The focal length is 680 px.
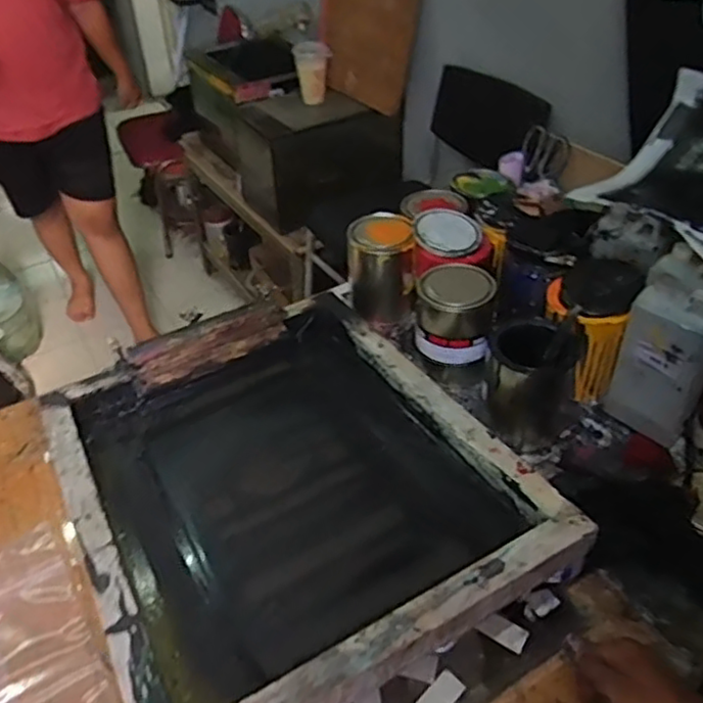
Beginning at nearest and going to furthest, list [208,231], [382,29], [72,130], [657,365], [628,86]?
[657,365] < [628,86] < [382,29] < [72,130] < [208,231]

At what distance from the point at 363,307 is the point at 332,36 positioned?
3.041 ft

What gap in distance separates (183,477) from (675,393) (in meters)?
0.610

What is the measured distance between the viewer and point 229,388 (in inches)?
37.71

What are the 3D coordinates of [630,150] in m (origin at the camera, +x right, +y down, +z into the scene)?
(0.537, -0.388, 1.306)

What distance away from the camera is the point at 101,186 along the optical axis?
6.426ft

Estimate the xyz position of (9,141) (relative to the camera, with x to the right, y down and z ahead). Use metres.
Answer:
(-0.911, -0.560, 1.767)

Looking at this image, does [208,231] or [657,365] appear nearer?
[657,365]

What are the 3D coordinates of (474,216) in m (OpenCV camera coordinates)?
(0.191, -0.212, 1.055)

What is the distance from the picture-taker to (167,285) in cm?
251.6

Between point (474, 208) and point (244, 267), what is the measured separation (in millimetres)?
1203

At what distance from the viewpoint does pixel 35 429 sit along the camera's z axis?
92.7 cm

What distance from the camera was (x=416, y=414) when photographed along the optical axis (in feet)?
2.976

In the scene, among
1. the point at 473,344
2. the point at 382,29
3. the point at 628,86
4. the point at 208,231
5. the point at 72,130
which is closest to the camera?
the point at 473,344

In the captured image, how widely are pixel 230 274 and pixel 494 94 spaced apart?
3.612 ft

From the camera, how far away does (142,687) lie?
605 millimetres

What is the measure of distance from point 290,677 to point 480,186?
795mm

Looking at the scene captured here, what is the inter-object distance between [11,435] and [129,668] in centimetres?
44.1

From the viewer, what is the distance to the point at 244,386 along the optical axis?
964 millimetres

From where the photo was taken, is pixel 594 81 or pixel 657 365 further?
pixel 594 81

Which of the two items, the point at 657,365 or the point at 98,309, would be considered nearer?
the point at 657,365

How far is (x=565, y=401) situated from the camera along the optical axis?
948 mm

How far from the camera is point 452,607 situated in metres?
0.643
